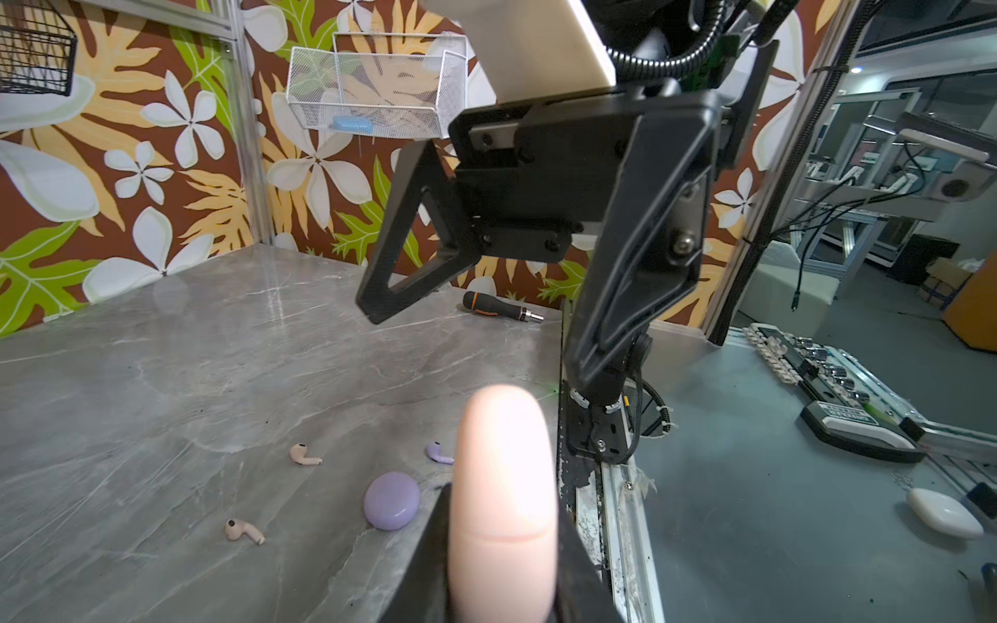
Considering only the image's vertical axis, the way the lavender earbud at (436, 455) lies from the black-and-orange screwdriver at (496, 307) is down.
Sliding the round lavender case at (392, 508) over to the black-and-orange screwdriver at (496, 307) would move it in the image in this vertical direction: up.
Pushing the black-and-orange screwdriver at (496, 307) to the lavender earbud at (436, 455) moves it, in depth from the camera, closer
